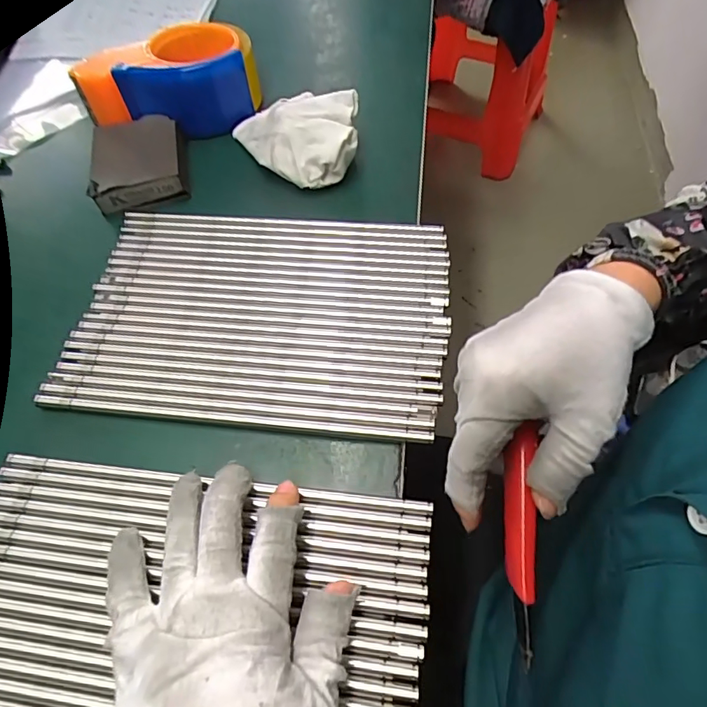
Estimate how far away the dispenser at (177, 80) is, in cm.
42.7
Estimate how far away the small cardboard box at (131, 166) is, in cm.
40.2
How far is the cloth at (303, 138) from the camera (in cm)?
39.9
